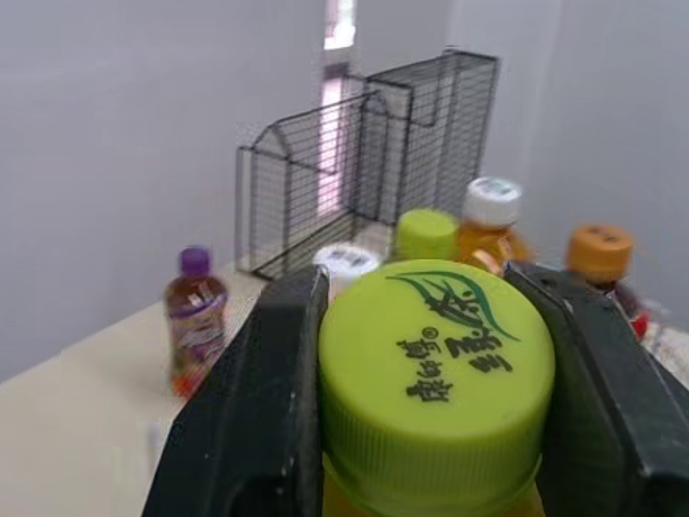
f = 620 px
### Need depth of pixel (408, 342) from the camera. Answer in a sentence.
It's 7.8 cm away.

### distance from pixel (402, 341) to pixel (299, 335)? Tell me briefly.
Close to 1.4 cm.

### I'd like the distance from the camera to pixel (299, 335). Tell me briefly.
Somewhere near 7.2 cm.

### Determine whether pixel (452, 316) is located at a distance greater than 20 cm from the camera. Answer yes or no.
No.

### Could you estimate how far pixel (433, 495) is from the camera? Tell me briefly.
Close to 7.2 cm.

